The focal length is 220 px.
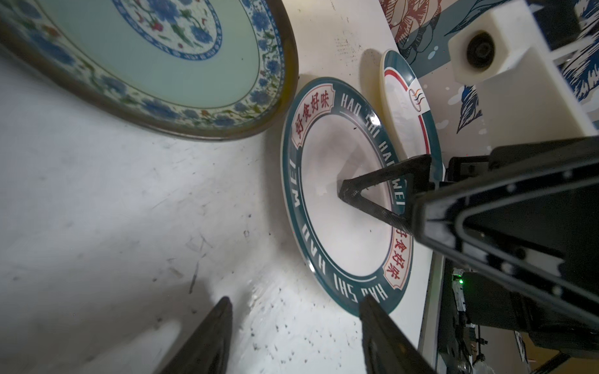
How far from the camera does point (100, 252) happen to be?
7.7cm

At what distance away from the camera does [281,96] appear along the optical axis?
141mm

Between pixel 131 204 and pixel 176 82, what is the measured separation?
0.191ft

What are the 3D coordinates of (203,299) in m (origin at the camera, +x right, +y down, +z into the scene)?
(-0.043, 0.047, 0.097)

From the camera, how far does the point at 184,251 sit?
0.095 m

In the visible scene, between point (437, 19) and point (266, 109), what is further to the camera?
point (437, 19)

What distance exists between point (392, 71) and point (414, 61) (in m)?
0.211

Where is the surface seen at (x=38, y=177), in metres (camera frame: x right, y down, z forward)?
(-0.085, -0.003, 0.069)

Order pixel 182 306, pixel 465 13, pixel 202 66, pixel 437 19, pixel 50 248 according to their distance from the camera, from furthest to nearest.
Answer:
pixel 437 19
pixel 465 13
pixel 202 66
pixel 182 306
pixel 50 248

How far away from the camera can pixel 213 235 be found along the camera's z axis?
0.106 meters

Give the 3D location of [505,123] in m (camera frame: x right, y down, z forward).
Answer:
(0.124, -0.036, 0.132)

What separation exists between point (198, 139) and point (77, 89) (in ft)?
0.126

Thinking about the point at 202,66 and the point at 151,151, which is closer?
the point at 151,151

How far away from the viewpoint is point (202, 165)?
0.109 meters

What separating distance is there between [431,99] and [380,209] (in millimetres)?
440

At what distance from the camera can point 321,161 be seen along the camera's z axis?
0.174m

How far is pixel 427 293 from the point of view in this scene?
27.9cm

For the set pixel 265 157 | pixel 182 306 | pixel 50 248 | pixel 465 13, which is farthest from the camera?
pixel 465 13

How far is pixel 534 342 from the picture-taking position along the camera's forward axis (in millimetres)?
247

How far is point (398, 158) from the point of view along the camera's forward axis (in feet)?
0.831

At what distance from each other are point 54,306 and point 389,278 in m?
0.201

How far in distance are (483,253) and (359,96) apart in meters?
0.169

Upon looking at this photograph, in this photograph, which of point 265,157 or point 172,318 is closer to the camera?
point 172,318
